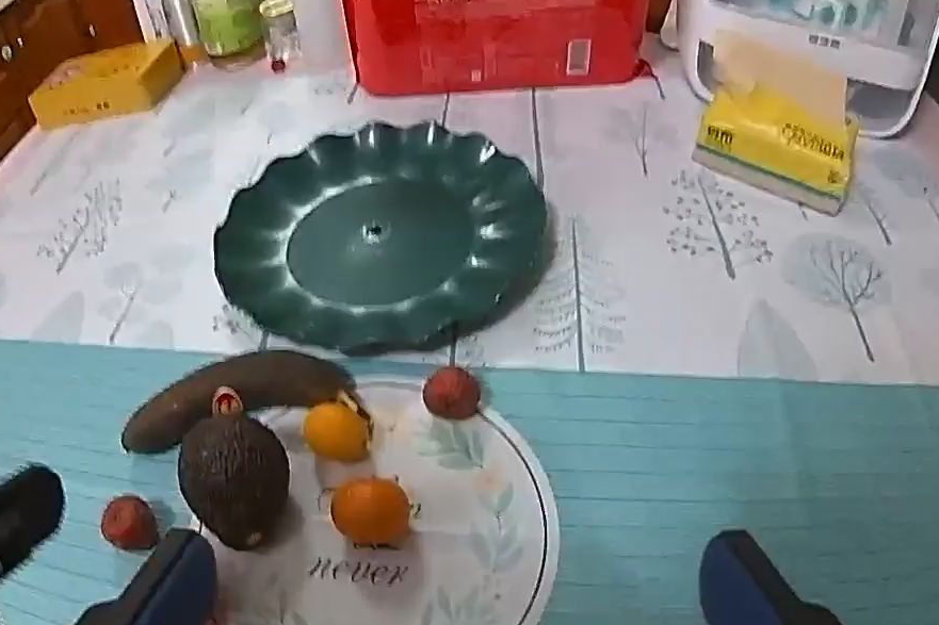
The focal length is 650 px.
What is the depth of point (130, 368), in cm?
42.0
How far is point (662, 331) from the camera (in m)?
0.404
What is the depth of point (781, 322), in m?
0.391
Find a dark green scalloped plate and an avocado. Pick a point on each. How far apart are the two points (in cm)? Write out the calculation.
Dark green scalloped plate: pixel (387, 239), depth ≈ 48.7 cm
Avocado: pixel (232, 503), depth ≈ 30.1 cm
Gap in the image plane ≈ 17.0 cm
Depth gap = 48.7 - 30.1 = 18.6 cm
Straight-line distance = sqrt(gap in the image plane^2 + depth gap^2) = sqrt(17.0^2 + 18.6^2) = 25.2 cm
